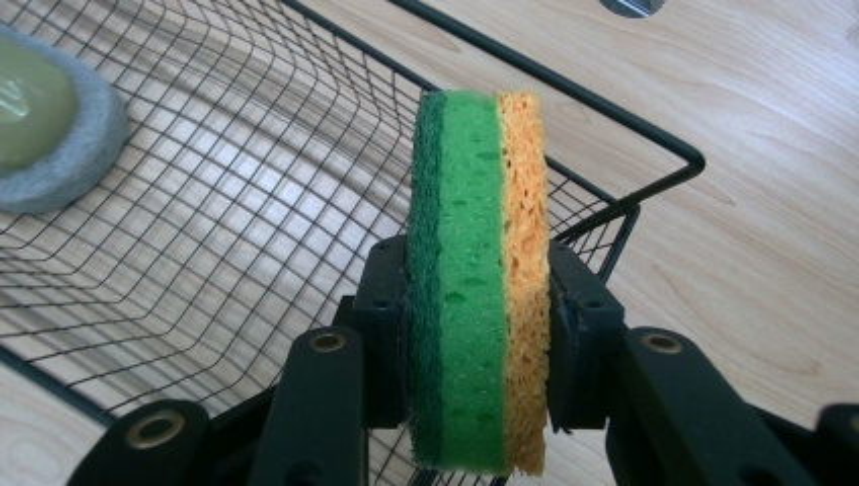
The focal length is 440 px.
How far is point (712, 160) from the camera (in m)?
0.248
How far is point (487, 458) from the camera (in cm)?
8.0
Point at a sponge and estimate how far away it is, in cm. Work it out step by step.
Location: (63, 118)
Endpoints: (64, 55), (64, 205)
Size in pixels = 205 - 55 = 150 px
Real size ≈ 7.1 cm
Distance from the camera = focal length * real size / size in pixels = 440 * 7.1 / 150 = 20.8 cm
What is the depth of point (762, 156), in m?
0.252
